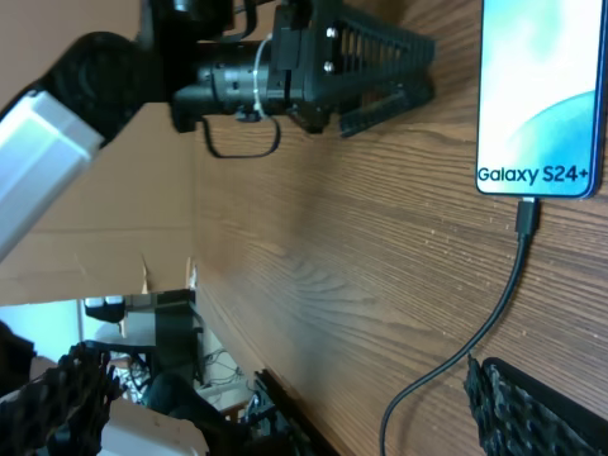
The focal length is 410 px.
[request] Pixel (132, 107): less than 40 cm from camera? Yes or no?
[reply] yes
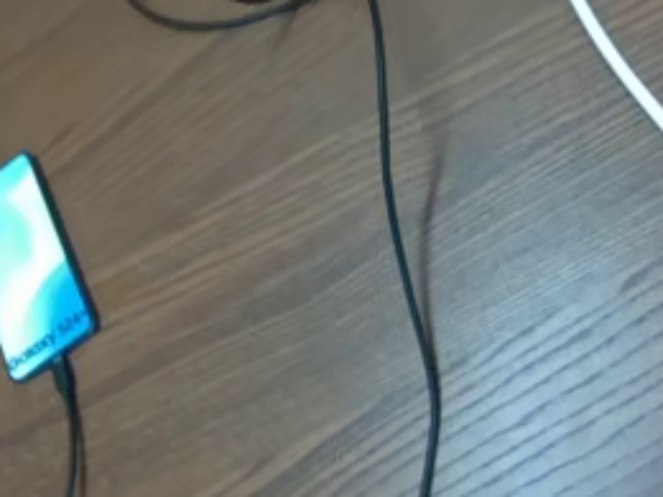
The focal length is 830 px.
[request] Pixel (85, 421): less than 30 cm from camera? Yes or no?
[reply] no
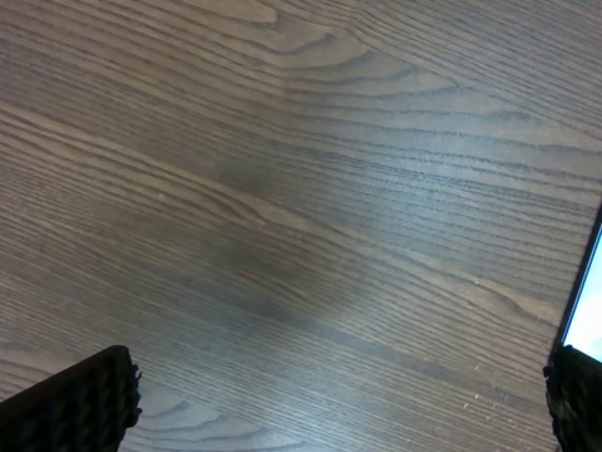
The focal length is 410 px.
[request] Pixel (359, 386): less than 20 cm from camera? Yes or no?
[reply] no
